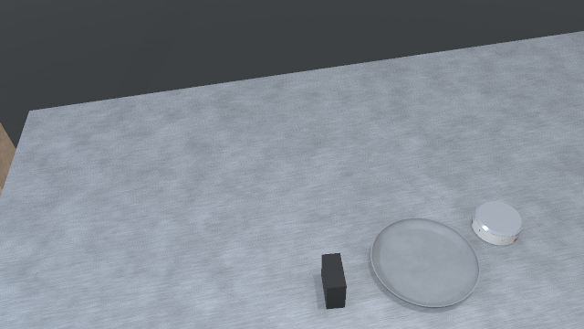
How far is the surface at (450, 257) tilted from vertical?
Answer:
around 90°
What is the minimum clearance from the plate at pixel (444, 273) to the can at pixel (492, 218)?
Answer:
around 0.03 m
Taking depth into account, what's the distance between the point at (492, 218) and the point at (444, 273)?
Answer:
around 0.14 m
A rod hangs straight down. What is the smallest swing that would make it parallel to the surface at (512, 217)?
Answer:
around 90°
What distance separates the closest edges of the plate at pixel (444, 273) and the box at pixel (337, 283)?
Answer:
around 0.06 m
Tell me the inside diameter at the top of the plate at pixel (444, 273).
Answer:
around 0.18 m
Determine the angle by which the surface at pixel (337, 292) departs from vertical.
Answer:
around 0°
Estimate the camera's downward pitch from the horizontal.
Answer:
around 44°
